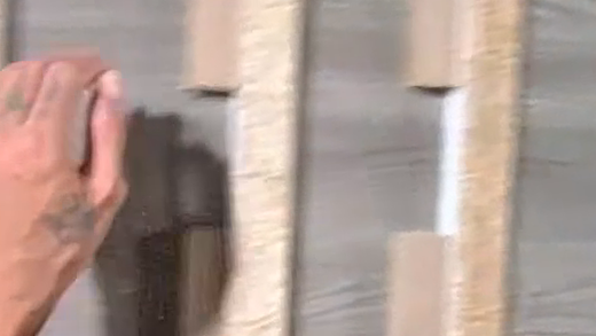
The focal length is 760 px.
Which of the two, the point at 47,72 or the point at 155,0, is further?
the point at 155,0

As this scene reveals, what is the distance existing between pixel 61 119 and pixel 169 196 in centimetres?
14.7

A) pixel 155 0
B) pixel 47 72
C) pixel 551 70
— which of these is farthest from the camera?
pixel 551 70

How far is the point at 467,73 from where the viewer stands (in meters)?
0.52

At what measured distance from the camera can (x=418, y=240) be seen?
542mm

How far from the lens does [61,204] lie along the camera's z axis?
0.36 m

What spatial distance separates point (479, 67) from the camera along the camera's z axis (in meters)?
0.52

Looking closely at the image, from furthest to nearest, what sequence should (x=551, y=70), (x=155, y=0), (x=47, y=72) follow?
(x=551, y=70) → (x=155, y=0) → (x=47, y=72)

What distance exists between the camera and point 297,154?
1.656 feet

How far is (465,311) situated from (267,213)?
151 millimetres

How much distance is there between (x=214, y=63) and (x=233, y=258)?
0.13 meters

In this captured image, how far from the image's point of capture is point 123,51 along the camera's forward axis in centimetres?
48.4

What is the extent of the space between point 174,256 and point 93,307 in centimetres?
6.3

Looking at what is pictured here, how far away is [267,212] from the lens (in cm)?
50.3

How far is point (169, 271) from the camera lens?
1.638 feet

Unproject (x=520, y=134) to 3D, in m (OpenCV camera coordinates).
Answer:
(0.145, -0.023, 0.533)

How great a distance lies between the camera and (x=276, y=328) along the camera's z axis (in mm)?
511

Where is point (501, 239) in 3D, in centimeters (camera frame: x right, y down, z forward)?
(13.3, 4.7, 53.9)

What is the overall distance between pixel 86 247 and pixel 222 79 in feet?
0.55

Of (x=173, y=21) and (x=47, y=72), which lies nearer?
(x=47, y=72)

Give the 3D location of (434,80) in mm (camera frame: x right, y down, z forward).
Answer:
(90, -59, 528)

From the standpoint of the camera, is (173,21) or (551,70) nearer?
(173,21)

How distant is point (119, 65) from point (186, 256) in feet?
0.43
